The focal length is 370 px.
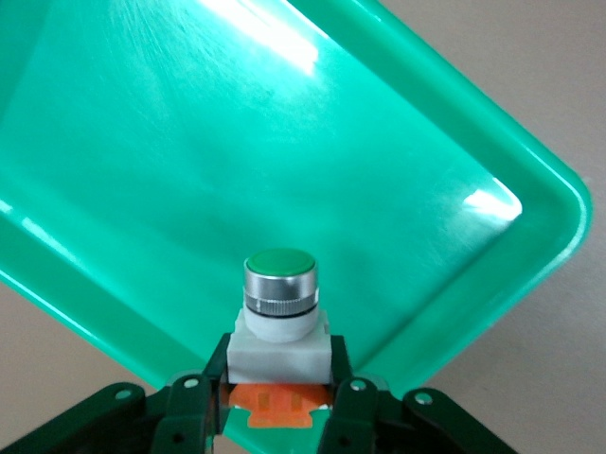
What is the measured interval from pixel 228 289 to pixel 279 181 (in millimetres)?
80

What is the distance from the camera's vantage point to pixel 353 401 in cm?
10.8

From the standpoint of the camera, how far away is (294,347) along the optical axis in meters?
0.13

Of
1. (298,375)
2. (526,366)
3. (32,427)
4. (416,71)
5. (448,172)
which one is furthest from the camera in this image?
(32,427)

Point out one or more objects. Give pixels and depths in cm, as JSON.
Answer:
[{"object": "white-bodied button", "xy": [280, 326], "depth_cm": 12.8}, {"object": "orange block", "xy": [275, 410], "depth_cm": 13.1}]

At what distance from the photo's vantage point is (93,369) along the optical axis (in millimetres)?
273

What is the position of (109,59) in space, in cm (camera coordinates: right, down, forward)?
(-10.9, -9.5, 20.1)

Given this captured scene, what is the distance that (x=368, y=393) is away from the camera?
0.11 meters

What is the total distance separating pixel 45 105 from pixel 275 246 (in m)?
0.16

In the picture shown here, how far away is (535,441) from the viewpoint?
24.8 cm

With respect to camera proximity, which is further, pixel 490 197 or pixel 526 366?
pixel 526 366

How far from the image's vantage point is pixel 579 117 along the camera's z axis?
7.21 inches

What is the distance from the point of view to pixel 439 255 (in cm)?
21.4

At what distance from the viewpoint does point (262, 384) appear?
0.13 meters

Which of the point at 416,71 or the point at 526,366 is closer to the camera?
the point at 416,71

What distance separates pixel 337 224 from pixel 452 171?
0.227 ft

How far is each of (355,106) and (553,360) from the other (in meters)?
0.20

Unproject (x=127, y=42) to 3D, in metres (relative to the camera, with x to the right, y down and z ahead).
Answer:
(-0.097, -0.102, 0.197)
